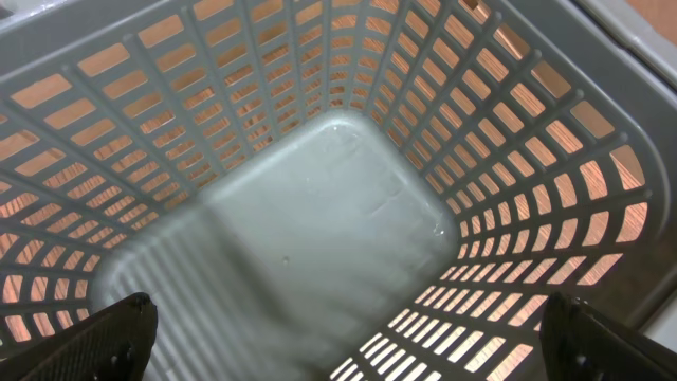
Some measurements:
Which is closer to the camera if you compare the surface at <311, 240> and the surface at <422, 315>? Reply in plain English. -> The surface at <422, 315> is nearer the lens.
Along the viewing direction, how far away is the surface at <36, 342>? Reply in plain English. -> Depth: 25.6 centimetres.
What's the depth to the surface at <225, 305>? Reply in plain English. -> The surface at <225, 305> sits about 35.7 centimetres away.
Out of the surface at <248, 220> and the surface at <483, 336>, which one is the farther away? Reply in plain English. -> It would be the surface at <248, 220>.
